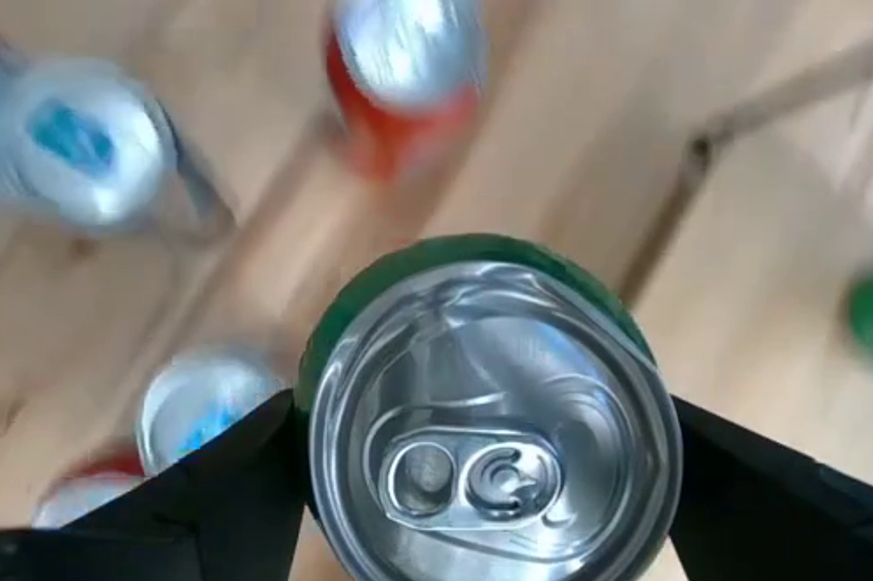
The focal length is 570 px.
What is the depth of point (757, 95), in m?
0.377
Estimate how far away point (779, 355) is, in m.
0.328
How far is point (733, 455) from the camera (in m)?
0.078
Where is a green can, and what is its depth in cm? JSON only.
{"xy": [489, 437], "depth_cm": 8.3}
